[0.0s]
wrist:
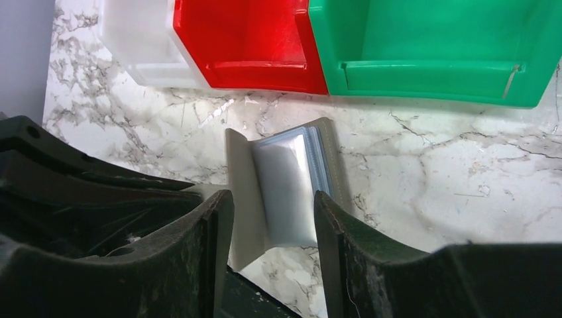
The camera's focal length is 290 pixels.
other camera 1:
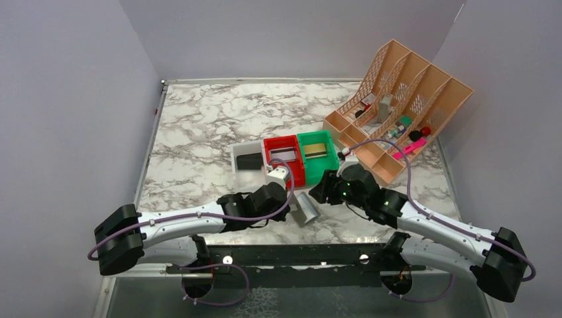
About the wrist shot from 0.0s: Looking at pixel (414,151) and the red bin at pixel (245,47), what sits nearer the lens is pixel (414,151).
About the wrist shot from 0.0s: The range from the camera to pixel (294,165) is 23.8 centimeters.
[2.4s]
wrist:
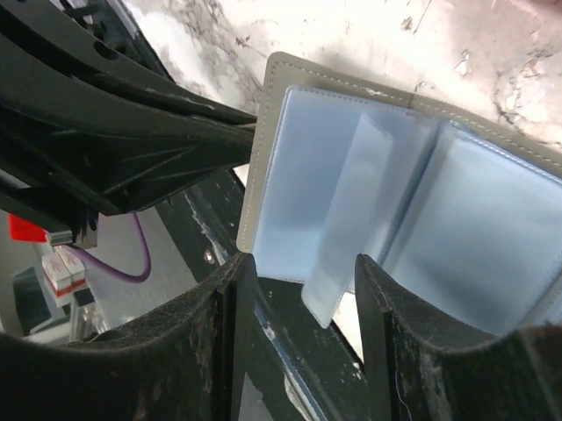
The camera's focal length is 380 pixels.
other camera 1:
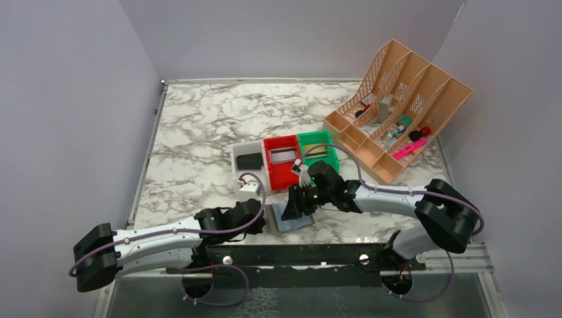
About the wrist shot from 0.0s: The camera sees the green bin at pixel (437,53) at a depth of 20.1 centimeters.
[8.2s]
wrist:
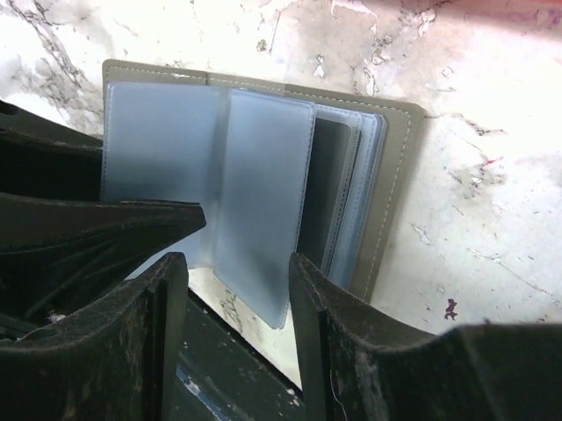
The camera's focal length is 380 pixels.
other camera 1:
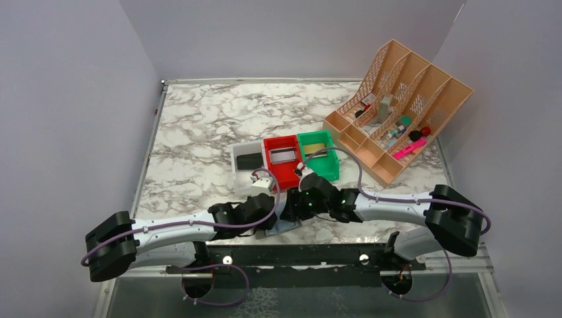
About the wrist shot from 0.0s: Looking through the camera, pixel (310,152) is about 23.4 centimeters away.
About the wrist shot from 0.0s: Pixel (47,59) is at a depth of 55.7 centimeters.
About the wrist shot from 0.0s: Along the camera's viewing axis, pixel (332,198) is 23.0 centimeters out.
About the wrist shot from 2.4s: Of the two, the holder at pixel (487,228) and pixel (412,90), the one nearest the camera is the holder at pixel (487,228).
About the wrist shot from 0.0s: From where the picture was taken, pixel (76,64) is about 47.7 centimeters away.
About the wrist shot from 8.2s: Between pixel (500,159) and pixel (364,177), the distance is 4.6 centimeters.
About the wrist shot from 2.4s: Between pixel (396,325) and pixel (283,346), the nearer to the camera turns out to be pixel (396,325).
